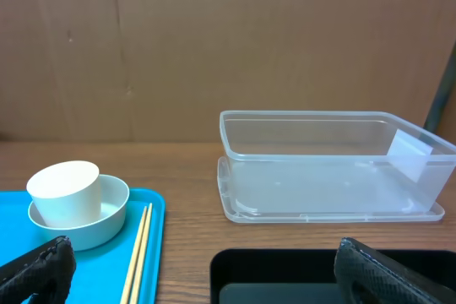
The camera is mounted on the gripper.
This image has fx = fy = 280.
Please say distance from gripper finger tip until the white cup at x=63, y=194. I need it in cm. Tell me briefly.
Distance is 25.3 cm.
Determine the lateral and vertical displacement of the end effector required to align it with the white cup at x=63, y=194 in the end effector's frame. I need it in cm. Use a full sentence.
It's 15.3 cm to the left and 9.5 cm down in the gripper's frame.
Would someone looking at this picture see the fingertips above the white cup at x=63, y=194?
No.
